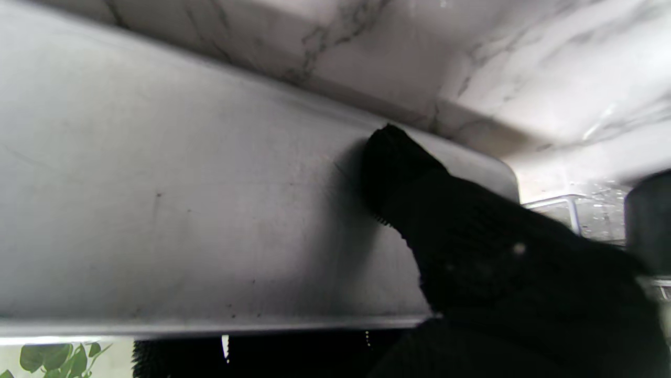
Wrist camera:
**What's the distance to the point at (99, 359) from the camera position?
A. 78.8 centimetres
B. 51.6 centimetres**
B

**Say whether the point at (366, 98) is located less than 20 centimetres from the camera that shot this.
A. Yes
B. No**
A

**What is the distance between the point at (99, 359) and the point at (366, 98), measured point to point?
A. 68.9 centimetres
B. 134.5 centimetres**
A

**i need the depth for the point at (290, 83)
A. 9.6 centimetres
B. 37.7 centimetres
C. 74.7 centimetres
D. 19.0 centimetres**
A

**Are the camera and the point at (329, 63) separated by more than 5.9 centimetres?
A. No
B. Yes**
B

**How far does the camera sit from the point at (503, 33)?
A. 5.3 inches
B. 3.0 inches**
B

